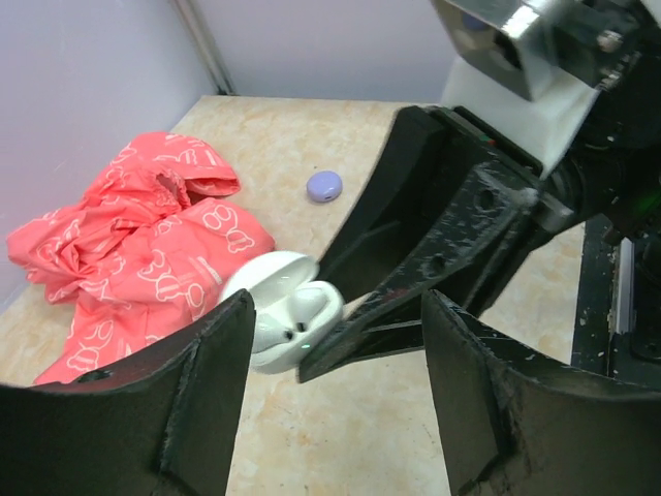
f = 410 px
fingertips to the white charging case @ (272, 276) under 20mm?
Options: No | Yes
No

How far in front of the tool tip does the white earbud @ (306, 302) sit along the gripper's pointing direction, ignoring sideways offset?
10mm

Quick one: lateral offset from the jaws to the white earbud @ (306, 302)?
13mm to the left

